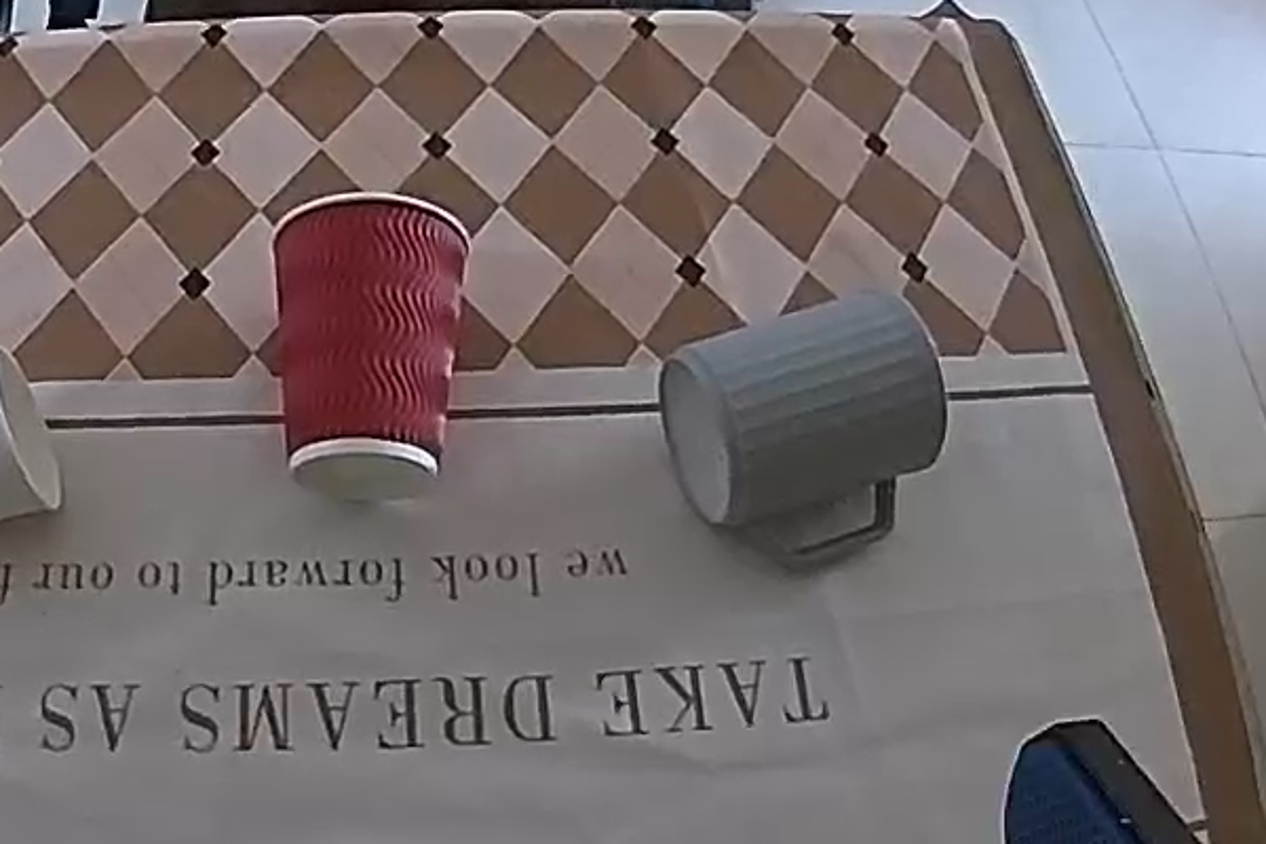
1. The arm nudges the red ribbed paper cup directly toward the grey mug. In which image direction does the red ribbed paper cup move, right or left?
right
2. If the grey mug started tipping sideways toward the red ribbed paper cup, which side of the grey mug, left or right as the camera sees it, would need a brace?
left
